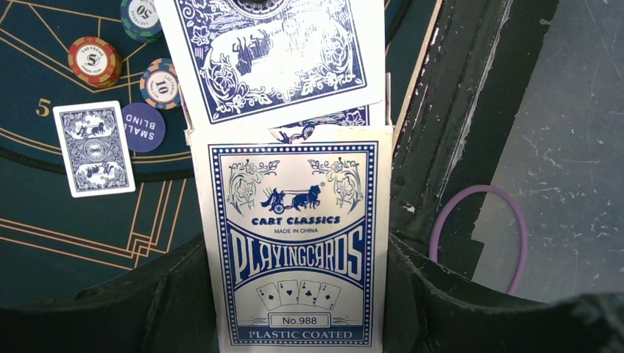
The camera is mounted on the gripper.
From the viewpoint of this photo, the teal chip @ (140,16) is 0.28 m away.
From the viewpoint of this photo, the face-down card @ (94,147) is 0.30 m away.
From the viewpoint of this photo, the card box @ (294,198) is 0.10 m away.
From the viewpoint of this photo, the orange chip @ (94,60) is 0.28 m away.
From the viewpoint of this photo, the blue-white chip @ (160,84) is 0.28 m away.
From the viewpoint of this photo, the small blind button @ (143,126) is 0.30 m away.
